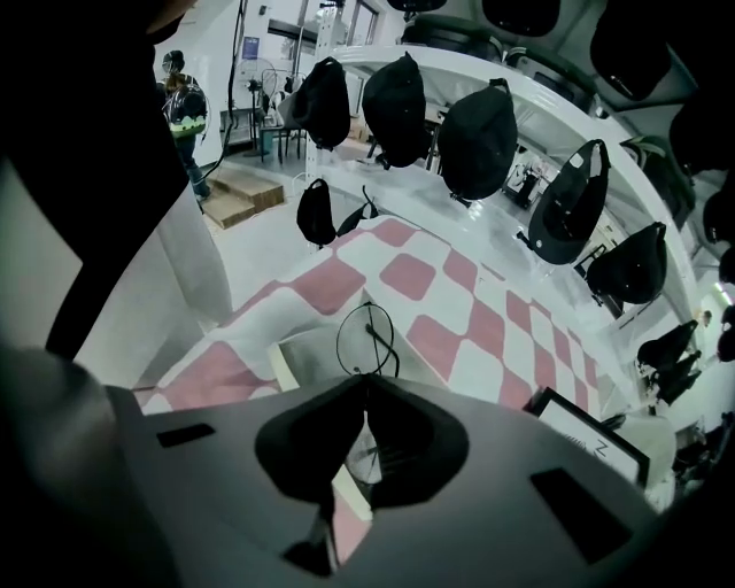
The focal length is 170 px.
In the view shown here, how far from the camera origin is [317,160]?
1.537 feet

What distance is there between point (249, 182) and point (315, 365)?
2063 mm

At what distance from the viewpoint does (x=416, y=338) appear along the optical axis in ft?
0.609

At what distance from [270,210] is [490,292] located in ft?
5.825

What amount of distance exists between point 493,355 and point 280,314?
26.1 cm

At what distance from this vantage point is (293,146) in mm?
2229

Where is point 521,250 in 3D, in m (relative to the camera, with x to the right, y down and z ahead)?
(0.491, -0.127, 0.427)

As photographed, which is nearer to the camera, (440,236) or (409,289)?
(409,289)

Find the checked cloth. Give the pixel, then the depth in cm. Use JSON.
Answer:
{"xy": [405, 276], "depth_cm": 24.3}

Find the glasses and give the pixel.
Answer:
(365, 339)

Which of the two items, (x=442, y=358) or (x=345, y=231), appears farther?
(x=345, y=231)

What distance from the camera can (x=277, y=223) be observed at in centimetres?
133.3

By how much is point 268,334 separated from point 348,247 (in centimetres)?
16.6

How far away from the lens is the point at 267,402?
6.4 centimetres

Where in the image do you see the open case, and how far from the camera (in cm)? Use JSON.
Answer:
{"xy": [302, 358], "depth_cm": 14.3}

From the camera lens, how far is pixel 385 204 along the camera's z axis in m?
0.460

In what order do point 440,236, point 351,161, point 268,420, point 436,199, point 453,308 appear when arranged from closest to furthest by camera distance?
point 268,420 < point 453,308 < point 440,236 < point 436,199 < point 351,161

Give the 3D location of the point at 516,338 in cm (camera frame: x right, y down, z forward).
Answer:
(23.2, 7.2, 21.2)

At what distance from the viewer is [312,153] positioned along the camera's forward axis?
1.490 feet

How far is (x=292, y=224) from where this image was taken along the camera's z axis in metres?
1.351
